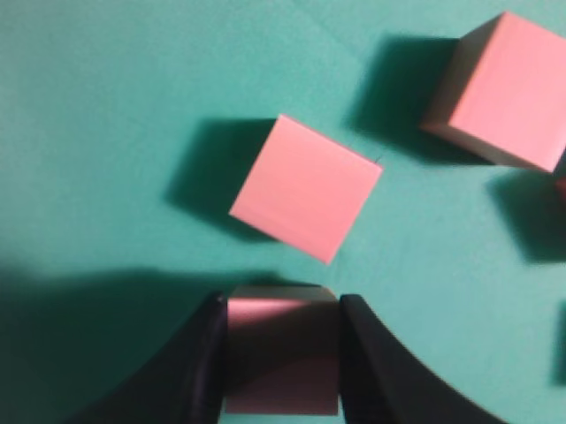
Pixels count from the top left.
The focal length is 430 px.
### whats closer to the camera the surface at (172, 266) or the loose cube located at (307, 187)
the loose cube located at (307, 187)

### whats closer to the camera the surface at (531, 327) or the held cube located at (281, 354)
the held cube located at (281, 354)

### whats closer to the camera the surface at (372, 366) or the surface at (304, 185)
the surface at (372, 366)

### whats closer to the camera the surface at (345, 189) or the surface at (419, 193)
the surface at (345, 189)

